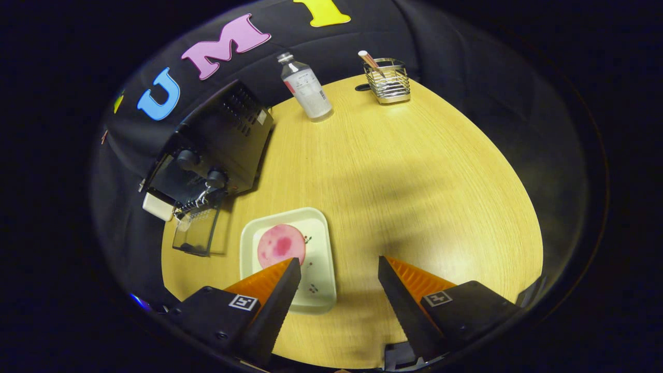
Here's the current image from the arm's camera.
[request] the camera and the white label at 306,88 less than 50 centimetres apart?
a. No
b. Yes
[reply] b
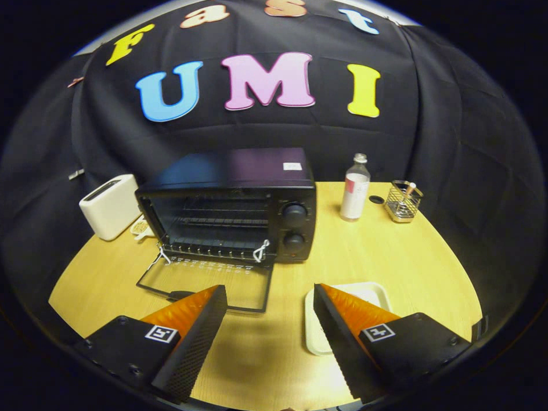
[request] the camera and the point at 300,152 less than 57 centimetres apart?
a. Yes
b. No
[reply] a
